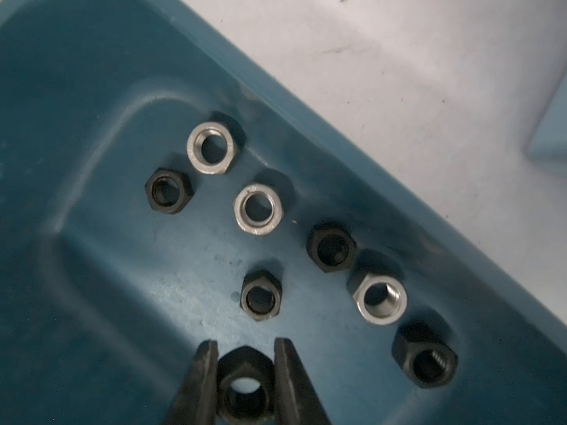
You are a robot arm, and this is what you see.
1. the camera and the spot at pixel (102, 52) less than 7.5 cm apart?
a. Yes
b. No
b. No
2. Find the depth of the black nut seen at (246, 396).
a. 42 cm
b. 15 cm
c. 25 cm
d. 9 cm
d. 9 cm
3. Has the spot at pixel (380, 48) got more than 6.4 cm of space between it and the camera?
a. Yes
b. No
a. Yes
